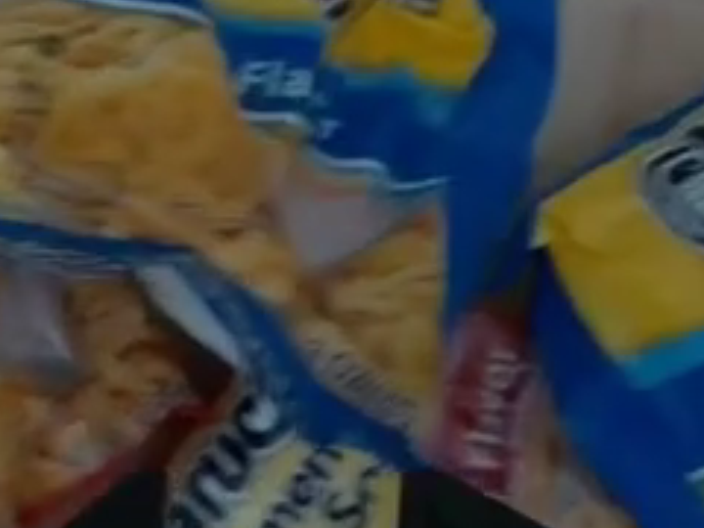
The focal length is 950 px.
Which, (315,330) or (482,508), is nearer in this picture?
(482,508)

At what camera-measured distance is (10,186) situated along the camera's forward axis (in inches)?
5.45

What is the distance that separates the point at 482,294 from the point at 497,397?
19mm

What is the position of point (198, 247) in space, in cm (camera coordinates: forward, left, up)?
(13.5, 2.2, 0.2)

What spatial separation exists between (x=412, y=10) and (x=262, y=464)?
85 mm

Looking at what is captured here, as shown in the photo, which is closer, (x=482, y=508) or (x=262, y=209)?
(x=482, y=508)

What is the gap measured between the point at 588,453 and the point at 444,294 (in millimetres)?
40

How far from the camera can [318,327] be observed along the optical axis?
0.471 feet

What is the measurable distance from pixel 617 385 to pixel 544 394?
0.014 m

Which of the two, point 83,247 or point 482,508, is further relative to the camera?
point 83,247

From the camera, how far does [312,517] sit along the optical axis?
17.4 cm

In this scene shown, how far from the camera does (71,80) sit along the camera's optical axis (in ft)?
0.460

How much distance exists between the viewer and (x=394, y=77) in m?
0.165

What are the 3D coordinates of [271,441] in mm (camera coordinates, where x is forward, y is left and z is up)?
(177, 15, -33)

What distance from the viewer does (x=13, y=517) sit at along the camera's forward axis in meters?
0.163

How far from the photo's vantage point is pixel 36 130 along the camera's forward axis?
0.451 ft

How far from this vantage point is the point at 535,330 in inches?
6.97
